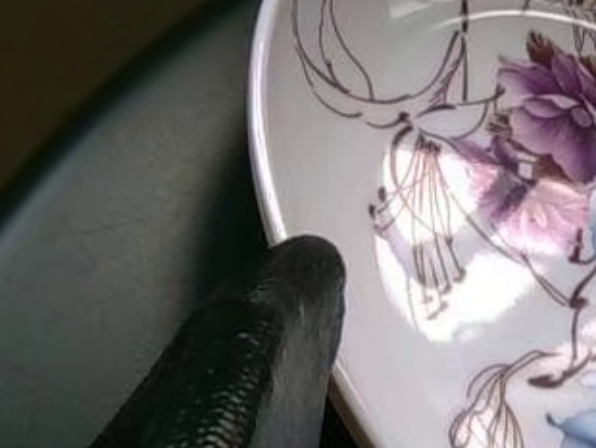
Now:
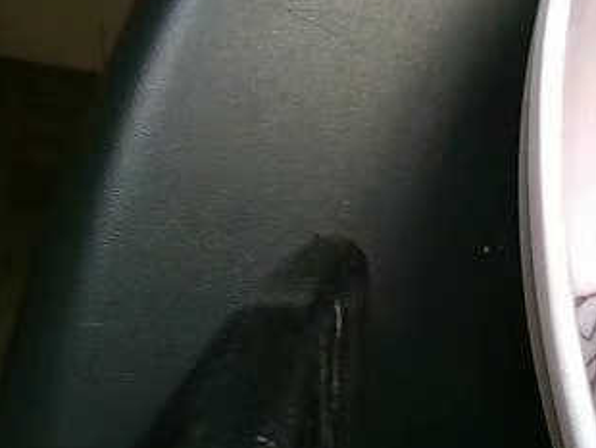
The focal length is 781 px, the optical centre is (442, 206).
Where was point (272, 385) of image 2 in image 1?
on the gripper
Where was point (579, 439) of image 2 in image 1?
moved
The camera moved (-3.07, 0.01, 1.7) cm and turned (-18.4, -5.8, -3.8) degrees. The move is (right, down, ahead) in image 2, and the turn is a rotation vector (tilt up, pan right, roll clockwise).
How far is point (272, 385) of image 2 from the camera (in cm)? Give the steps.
In image 1: it moves with the camera, so can't triangulate
Depth: about 6.8 cm
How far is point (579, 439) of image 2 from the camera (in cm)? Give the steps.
In image 1: it moved, so can't triangulate
Depth: about 7.4 cm
